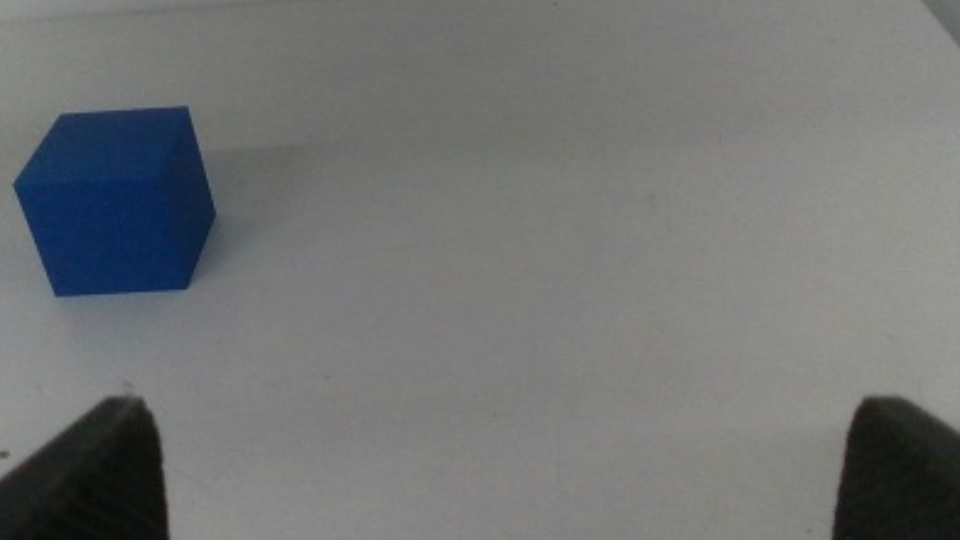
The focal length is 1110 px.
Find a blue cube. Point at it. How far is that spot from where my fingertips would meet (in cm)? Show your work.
Where the fingertips would meet: at (504, 480), depth: about 11.9 cm
Blue cube: at (111, 182), depth: about 38.9 cm
Ahead = object depth - fingertip depth = 38.9 - 11.9 = 27.0 cm
Right of the fingertips: about -12.2 cm
Down from the fingertips: about -3.2 cm
Total distance = sqrt(ahead^2 + right^2 + down^2) = sqrt(27.0^2 + (-12.2)^2 + (-3.2)^2) = 29.8 cm
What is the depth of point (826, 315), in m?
0.37
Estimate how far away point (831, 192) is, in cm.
43.2
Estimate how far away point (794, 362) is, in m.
0.35
